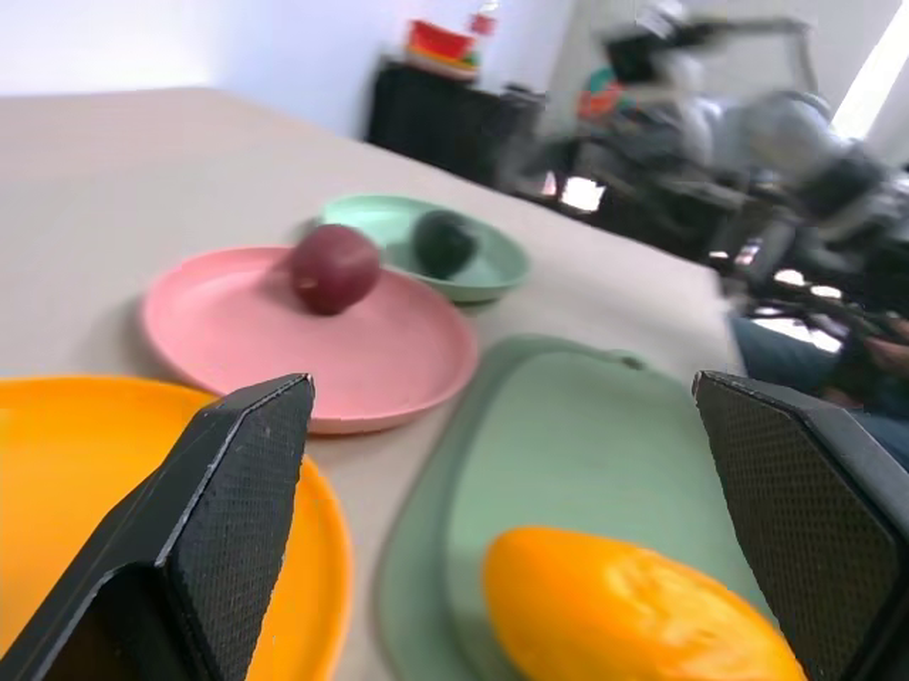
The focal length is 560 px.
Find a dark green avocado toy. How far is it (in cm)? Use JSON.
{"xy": [445, 241], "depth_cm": 46.1}
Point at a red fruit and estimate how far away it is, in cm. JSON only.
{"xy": [335, 266], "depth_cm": 36.5}
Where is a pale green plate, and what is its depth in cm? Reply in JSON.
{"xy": [490, 268], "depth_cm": 51.3}
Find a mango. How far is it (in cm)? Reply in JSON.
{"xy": [639, 610], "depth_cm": 17.0}
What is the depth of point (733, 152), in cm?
41.0
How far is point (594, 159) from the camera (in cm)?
42.6
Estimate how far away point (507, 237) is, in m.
0.537
